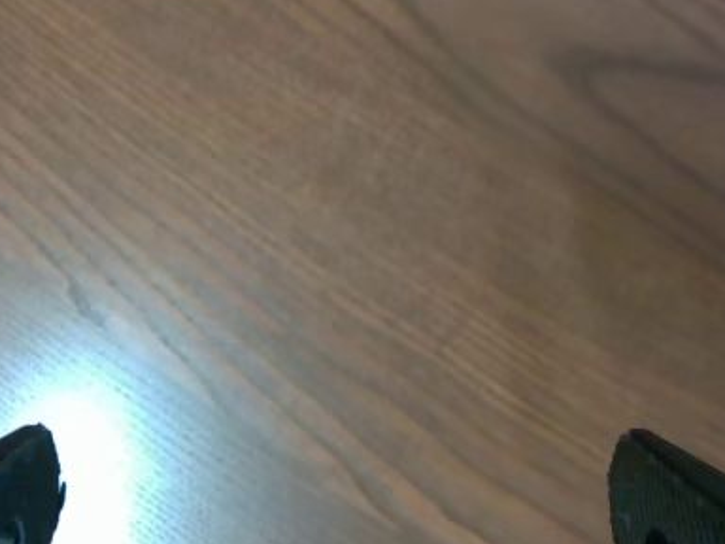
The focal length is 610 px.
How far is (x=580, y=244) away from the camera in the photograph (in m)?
0.31

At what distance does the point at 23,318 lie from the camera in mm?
314

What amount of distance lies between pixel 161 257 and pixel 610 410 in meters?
0.24

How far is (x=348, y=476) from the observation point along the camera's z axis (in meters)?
0.31

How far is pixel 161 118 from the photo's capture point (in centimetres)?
31.8

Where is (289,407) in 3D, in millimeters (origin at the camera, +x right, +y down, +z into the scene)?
(-37, 68, 308)

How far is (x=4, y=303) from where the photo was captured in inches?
12.41

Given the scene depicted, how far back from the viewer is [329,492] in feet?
1.00

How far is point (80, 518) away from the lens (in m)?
0.31

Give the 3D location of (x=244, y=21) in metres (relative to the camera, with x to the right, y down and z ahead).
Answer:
(-0.063, -0.134, 0.320)

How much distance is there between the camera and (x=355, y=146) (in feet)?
1.03

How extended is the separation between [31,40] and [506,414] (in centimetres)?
32.2

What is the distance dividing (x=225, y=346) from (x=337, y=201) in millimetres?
94

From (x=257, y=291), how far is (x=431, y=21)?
6.56 inches

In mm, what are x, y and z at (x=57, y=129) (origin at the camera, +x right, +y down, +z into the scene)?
(-165, -77, 320)

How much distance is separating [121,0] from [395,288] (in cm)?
21.6

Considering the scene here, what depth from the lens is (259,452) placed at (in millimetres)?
307

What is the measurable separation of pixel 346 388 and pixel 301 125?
5.37 inches
